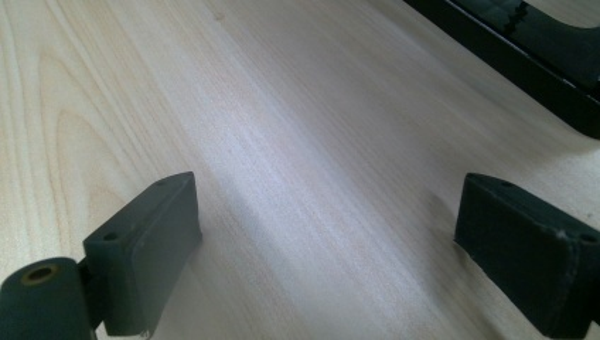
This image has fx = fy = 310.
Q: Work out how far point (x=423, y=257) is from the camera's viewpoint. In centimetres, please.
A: 9.7cm
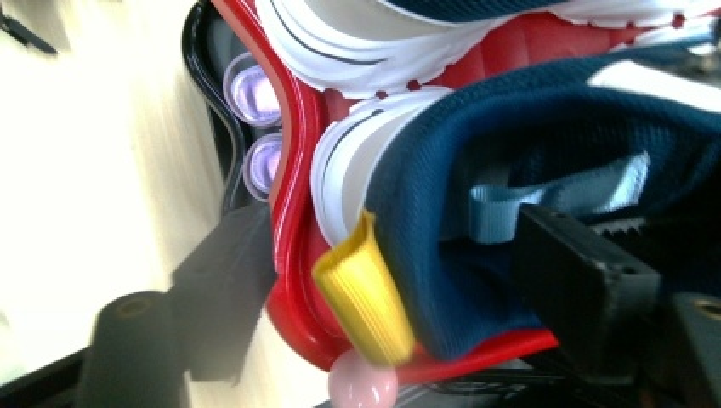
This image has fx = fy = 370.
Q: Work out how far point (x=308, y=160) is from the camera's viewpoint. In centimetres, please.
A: 16.6cm
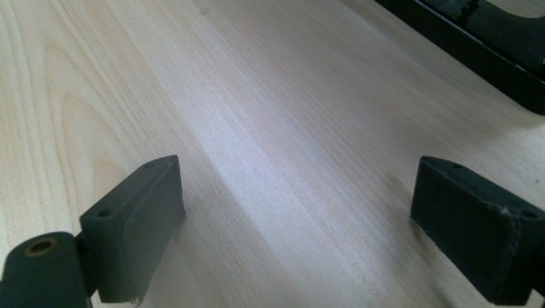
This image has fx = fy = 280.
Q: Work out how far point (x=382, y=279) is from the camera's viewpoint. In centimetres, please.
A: 9.1cm
